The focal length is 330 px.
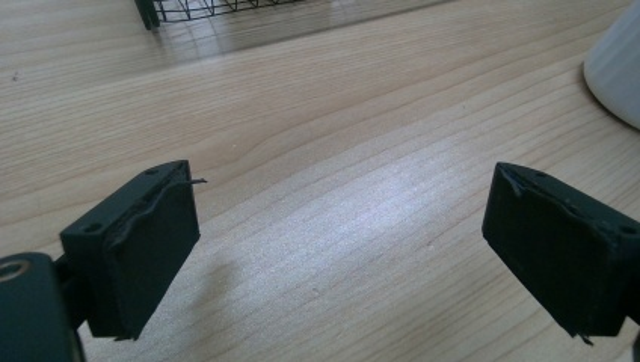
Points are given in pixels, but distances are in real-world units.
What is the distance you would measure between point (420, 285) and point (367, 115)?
85 mm

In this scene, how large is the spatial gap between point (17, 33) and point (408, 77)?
20.9cm

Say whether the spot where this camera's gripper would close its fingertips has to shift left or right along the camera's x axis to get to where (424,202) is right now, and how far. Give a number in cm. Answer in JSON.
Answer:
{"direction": "right", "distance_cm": 3.6}

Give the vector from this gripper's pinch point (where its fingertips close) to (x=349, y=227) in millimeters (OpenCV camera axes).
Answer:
(2, 17, 22)

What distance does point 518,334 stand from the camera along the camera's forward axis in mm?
118

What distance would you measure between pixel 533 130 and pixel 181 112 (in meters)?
0.179

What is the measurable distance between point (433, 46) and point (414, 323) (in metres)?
0.163

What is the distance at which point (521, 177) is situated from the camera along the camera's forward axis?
0.081 meters

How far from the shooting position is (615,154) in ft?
0.555

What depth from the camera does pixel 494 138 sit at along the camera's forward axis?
0.546 ft

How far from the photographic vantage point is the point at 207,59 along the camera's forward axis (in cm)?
17.5

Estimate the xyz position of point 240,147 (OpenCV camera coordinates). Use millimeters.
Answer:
(-36, -15, 148)

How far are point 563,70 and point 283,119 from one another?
179 millimetres

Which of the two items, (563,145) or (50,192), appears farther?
(563,145)

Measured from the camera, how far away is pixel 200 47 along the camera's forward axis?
179 millimetres

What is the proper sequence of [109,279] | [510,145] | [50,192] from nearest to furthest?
[109,279] < [50,192] < [510,145]

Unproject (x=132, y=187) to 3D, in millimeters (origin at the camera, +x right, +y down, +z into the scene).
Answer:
(-45, 2, 77)

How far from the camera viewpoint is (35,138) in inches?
5.51

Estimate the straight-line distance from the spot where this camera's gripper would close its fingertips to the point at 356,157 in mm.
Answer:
42

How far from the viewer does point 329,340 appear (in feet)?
0.365

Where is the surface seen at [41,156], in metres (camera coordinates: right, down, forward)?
(-0.116, -0.011, 0.136)

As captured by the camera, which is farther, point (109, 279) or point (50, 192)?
point (50, 192)

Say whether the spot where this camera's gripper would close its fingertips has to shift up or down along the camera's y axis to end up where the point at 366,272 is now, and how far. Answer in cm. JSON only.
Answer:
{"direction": "down", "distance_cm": 3.3}

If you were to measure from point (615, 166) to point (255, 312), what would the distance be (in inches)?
7.36

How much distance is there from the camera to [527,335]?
11.8 centimetres

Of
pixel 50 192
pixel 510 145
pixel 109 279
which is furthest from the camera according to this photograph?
pixel 510 145
